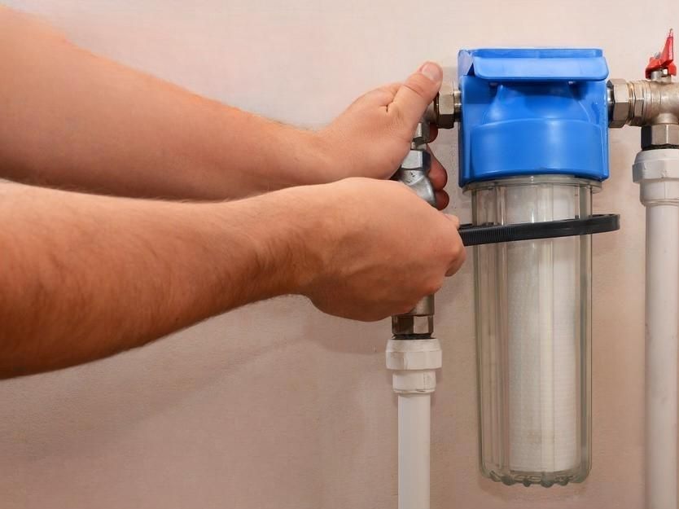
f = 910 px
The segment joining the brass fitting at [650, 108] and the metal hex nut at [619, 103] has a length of 2.8 cm.
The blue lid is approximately 10.6 cm in width.
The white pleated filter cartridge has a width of 5.3 cm.
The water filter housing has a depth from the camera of 67.8 cm.
